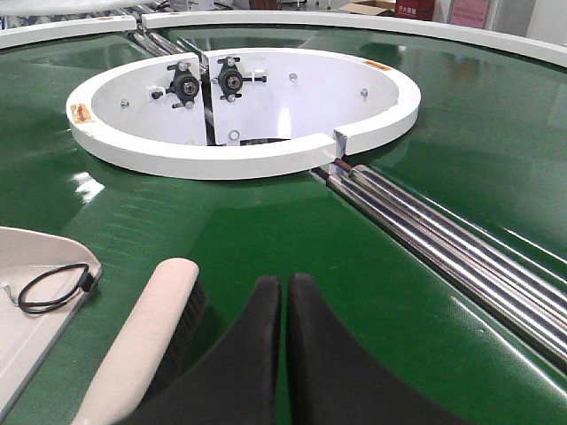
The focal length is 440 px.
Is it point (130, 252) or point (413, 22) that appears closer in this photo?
point (130, 252)

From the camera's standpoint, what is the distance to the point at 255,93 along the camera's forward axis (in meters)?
1.105

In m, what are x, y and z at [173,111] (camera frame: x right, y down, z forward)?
(-0.255, -0.202, 1.019)

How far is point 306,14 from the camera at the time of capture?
61.83 inches

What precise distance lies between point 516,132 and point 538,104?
181mm

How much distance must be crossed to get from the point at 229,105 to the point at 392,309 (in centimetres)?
81.5

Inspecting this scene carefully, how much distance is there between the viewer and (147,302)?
336 millimetres

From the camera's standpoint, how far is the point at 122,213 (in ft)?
1.744

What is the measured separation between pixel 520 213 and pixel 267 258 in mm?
324

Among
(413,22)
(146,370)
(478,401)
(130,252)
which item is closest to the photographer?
(146,370)

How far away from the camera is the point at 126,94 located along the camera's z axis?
90.1cm

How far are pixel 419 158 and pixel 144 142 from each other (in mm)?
407

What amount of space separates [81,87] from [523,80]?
37.42 inches

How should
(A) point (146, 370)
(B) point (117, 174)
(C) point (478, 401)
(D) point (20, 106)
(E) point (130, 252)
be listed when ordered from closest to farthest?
(A) point (146, 370), (C) point (478, 401), (E) point (130, 252), (B) point (117, 174), (D) point (20, 106)

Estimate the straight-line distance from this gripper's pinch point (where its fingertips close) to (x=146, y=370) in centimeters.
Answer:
20.6

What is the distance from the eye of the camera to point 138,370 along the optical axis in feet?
0.936

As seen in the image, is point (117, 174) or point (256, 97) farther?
point (256, 97)

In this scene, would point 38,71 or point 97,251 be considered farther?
point 38,71

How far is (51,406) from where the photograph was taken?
0.322 metres

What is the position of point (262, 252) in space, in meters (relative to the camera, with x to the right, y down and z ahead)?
(-0.022, 0.059, 0.473)

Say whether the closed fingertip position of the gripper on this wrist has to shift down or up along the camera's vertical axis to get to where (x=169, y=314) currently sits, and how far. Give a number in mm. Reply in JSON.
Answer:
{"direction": "down", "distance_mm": 57}

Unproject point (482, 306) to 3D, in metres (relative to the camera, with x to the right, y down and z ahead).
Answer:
(0.187, 0.102, 0.416)

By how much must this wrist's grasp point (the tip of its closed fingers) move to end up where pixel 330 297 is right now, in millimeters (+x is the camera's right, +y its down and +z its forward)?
(44, 65, 295)

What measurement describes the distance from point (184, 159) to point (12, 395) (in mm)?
329

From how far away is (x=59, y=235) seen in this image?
0.497m

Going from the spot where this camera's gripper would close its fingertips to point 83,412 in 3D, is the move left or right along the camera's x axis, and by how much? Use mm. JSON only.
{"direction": "left", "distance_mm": 118}

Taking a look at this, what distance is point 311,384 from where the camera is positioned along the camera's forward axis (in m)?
0.071
